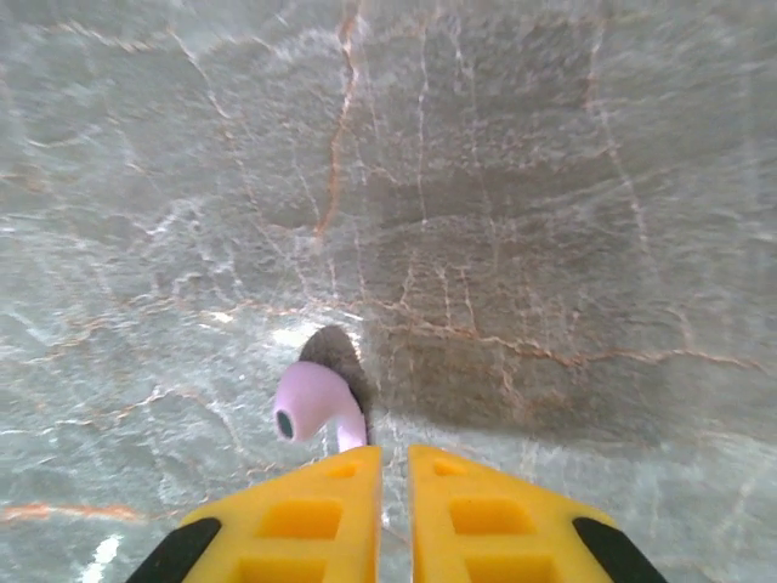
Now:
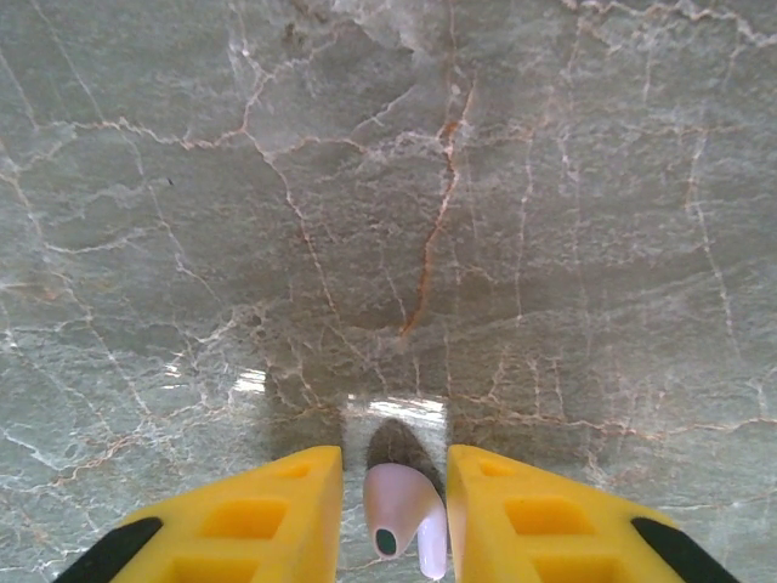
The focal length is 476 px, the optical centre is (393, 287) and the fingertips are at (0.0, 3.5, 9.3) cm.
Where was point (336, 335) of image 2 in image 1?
[260, 233]
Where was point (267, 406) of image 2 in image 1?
[206, 298]
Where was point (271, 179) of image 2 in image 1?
[196, 78]
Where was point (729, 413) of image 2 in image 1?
[650, 341]
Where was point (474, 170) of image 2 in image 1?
[371, 68]
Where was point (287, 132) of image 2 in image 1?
[206, 33]
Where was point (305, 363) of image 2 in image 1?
[235, 259]
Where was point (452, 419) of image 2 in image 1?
[367, 325]
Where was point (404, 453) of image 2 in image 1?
[326, 356]
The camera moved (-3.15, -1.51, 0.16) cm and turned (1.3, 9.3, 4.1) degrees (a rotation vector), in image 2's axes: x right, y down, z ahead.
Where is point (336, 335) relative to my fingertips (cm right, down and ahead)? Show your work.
Match in image 1: (260, 233)
Lens distortion: small
With the camera's turn undone = (260, 233) rotated by (-1.3, -9.3, -4.1) degrees = (169, 254)
Shift in x = 169 - 336 = -167 px
Pixels from centre = 169 - 393 = -224 px
Depth = (focal length * move right - pixels from centre * move ahead) / shift = (476 * (-3.15) - (-224) * 0.16) / (-167) = (-1499.4 - (-35.84)) / (-167) = -1463.56 / (-167) = 8.8 cm
Right of the camera = (x - centre x) * depth / focal length = (336 - 393) * 8.8 / 476 = -1.1 cm
Down from the camera = (y - centre y) * depth / focal length = (335 - 287) * 8.8 / 476 = 0.9 cm
From the fingertips = (right, down, depth) - fingertips = (-1.1, 0.9, 8.8) - (0.0, 3.5, 9.3) = (-1.1, -2.6, -0.5) cm
Would the fingertips close on that exact spot? no
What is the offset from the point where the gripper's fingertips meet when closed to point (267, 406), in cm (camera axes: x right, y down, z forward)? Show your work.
Match in image 1: (206, 298)
Lens distortion: small
With the camera's turn undone = (206, 298) rotated by (-1.3, -9.3, -4.1) degrees = (111, 328)
Shift in x = 111 - 267 = -156 px
Pixels from centre = 111 - 393 = -282 px
Depth = (focal length * move right - pixels from centre * move ahead) / shift = (476 * (-3.15) - (-282) * 0.16) / (-156) = (-1499.4 - (-45.12)) / (-156) = -1454.28 / (-156) = 9.3 cm
Right of the camera = (x - centre x) * depth / focal length = (267 - 393) * 9.3 / 476 = -2.5 cm
Down from the camera = (y - centre y) * depth / focal length = (406 - 287) * 9.3 / 476 = 2.3 cm
From the fingertips = (right, down, depth) - fingertips = (-2.5, 2.3, 9.3) - (0.0, 3.5, 9.3) = (-2.5, -1.2, 0.0) cm
Would the fingertips close on that exact spot? maybe
